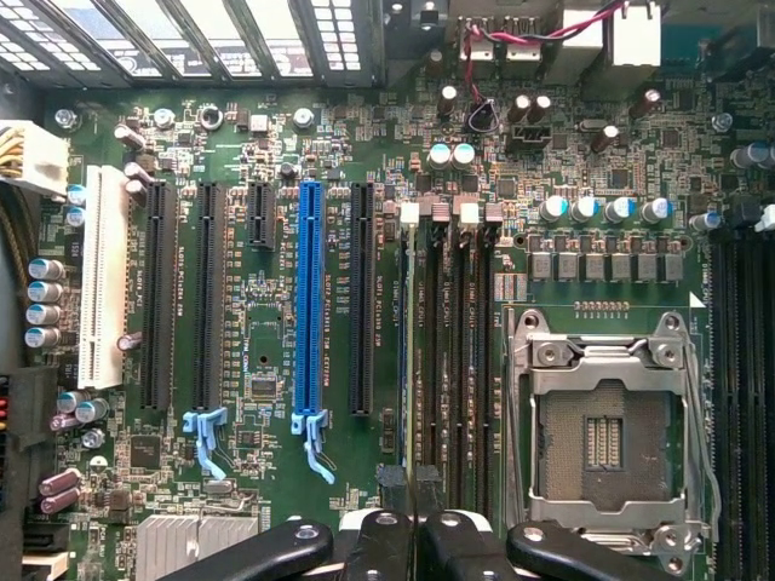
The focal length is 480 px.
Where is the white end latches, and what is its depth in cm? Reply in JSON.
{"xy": [408, 214], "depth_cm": 17.4}
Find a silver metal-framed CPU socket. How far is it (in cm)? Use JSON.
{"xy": [606, 442], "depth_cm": 18.6}
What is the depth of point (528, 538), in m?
0.09
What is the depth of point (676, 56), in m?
0.19
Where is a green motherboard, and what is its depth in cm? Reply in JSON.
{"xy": [260, 315], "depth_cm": 19.3}
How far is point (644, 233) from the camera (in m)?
0.19
